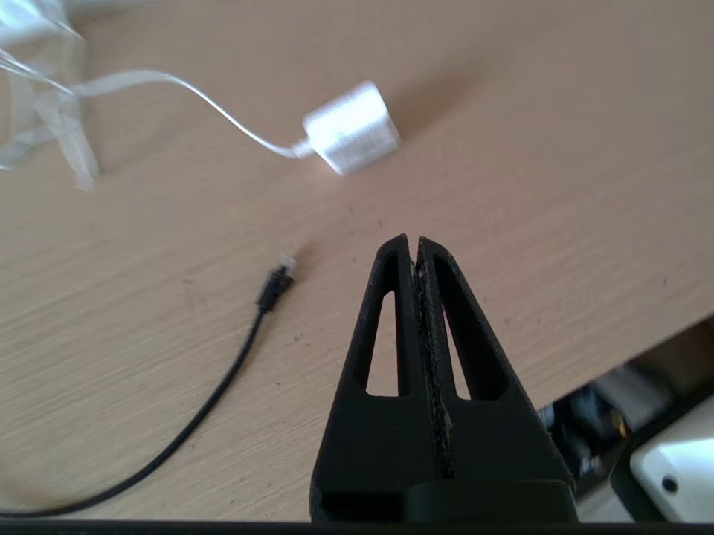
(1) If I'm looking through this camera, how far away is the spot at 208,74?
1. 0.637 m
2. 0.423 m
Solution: 2.
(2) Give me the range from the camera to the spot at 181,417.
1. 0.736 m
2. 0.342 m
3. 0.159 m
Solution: 2.
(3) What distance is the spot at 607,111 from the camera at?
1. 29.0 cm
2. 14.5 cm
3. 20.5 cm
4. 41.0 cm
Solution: 4.
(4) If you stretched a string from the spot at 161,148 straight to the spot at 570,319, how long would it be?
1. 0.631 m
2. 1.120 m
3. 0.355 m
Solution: 3.
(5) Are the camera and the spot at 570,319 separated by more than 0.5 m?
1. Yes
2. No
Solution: 2.
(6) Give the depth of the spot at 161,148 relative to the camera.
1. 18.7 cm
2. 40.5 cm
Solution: 2.
